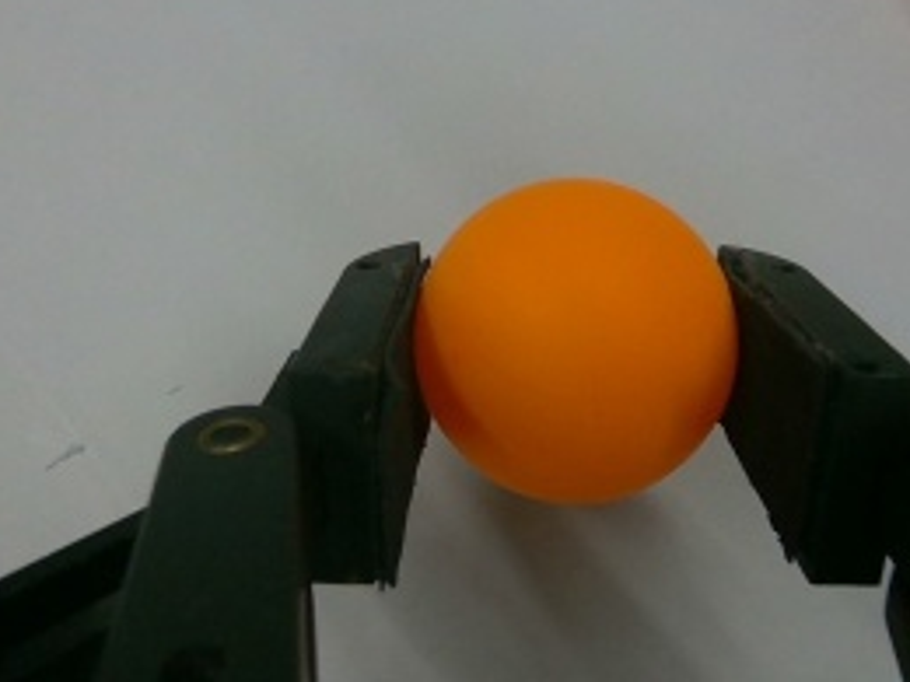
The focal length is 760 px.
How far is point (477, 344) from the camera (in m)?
0.078
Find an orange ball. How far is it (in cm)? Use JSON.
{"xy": [575, 341], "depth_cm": 7.4}
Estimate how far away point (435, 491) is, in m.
0.127
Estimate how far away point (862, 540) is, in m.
0.073
